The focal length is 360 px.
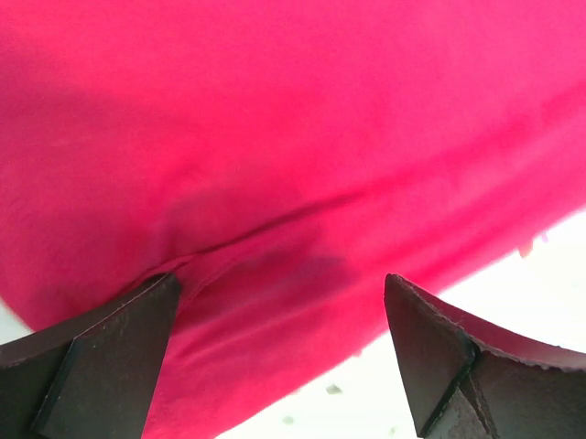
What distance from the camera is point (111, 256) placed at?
0.444 ft

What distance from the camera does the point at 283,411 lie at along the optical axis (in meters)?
0.198

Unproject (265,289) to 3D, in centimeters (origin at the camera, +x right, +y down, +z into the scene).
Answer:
(-1.6, 3.1, 16.7)

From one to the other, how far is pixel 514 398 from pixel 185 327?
0.420 feet

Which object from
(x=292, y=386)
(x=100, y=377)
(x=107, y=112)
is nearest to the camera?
(x=100, y=377)

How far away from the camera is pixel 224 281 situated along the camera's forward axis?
159 mm

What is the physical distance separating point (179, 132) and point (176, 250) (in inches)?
1.87

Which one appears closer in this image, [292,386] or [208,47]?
[208,47]

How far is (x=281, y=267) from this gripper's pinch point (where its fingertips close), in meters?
0.020

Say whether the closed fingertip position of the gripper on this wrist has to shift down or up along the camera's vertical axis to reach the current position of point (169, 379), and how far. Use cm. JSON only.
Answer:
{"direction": "down", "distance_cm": 4.6}

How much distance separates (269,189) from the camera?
0.500ft

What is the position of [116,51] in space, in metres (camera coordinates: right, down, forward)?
(-0.062, -0.059, 0.121)

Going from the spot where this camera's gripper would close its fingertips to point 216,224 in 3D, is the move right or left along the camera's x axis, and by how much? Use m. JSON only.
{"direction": "left", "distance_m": 0.026}

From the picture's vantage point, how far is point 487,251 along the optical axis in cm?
22.0

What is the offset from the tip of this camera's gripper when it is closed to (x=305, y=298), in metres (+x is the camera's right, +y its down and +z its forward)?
(0.011, 0.013, 0.027)

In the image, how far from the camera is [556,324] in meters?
0.291

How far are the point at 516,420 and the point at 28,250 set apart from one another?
0.150 meters

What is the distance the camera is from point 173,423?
0.166 meters

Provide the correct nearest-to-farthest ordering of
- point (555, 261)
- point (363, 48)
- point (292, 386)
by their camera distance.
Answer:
point (363, 48), point (292, 386), point (555, 261)

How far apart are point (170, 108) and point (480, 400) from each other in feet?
0.429

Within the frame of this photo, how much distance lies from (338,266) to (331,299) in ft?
0.058

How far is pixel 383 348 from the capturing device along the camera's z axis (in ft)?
0.706

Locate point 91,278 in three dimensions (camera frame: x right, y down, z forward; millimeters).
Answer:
(-79, 21, 134)

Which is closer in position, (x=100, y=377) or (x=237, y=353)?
(x=100, y=377)

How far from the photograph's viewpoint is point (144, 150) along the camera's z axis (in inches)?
5.15

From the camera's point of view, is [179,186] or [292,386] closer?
[179,186]

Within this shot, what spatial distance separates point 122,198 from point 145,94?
39 mm
